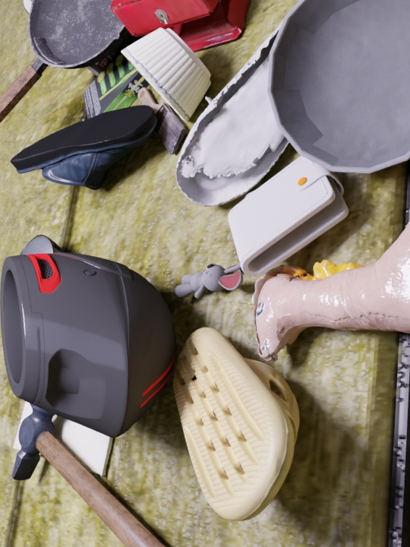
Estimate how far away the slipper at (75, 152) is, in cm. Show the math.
Opposite edges: (18, 173), (155, 112)
Actual size across the line of sight ≈ 20.9 cm
Size in the image = √((155 − 18)² + (173 − 112)²) = 150 px
Focal length ≈ 700 px
Depth = focal length × actual size ÷ size in the image = 700 × 20.9 ÷ 150 = 97.5 cm
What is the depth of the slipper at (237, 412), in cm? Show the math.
Opposite edges: (202, 327), (250, 518)
Actual size across the line of sight ≈ 18.0 cm
Size in the image = √((250 − 202)² + (518 − 327)²) = 197 px
Depth = focal length × actual size ÷ size in the image = 700 × 18.0 ÷ 197 = 64.0 cm
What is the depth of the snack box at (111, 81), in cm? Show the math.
Opposite edges: (130, 63), (87, 118)
Actual size across the line of sight ≈ 10.3 cm
Size in the image = √((130 − 87)² + (118 − 63)²) = 70 px
Depth = focal length × actual size ÷ size in the image = 700 × 10.3 ÷ 70 = 103.0 cm
